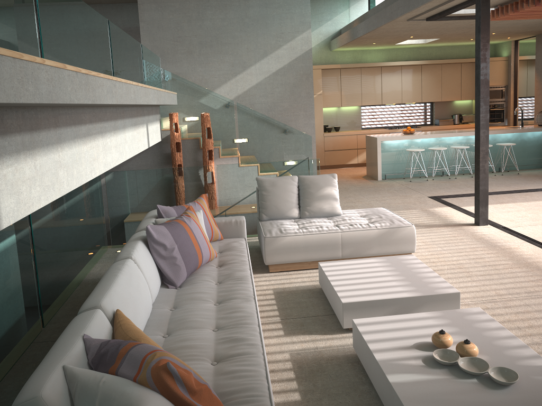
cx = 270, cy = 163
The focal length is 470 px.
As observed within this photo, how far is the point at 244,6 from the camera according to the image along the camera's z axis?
9050 mm

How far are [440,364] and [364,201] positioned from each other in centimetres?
537

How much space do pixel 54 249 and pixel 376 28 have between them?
6593 mm

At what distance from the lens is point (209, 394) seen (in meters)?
1.91

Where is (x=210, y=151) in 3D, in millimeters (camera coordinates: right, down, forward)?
(-1006, -198, 7831)

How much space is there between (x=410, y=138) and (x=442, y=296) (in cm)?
661

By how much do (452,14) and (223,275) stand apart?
229 inches

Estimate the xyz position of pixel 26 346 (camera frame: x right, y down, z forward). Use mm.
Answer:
(-1817, 1358, 3472)

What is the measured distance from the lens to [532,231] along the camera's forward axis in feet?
18.9

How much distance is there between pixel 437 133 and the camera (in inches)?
389

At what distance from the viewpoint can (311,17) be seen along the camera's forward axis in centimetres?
1182

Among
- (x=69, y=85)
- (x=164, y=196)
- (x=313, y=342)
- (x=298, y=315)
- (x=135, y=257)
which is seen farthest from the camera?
(x=164, y=196)

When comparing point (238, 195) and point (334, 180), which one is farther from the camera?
point (238, 195)

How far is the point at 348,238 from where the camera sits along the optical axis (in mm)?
4759

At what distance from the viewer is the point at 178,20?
8.97 meters

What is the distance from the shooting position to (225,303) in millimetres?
3175

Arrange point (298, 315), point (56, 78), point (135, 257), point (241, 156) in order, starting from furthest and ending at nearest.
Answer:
point (241, 156) > point (298, 315) > point (135, 257) > point (56, 78)

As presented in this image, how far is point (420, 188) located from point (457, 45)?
5450mm

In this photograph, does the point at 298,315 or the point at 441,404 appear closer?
the point at 441,404

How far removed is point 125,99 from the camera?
3.72m

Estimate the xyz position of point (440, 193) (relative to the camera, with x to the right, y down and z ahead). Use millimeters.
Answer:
(2957, 523, 8153)

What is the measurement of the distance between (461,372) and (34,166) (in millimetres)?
2576

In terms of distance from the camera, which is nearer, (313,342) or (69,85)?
(69,85)
